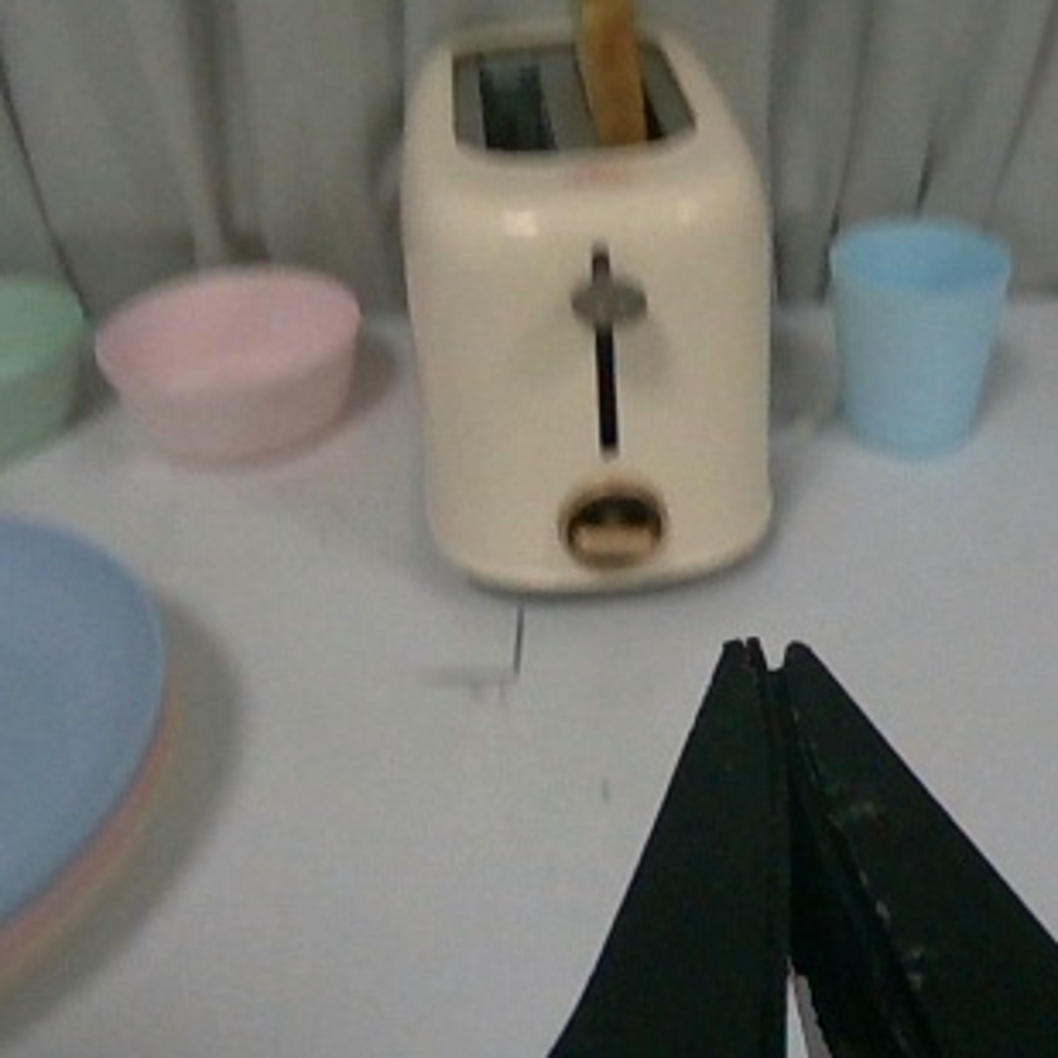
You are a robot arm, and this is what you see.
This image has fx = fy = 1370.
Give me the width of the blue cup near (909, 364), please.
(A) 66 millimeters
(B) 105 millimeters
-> (A) 66 millimeters
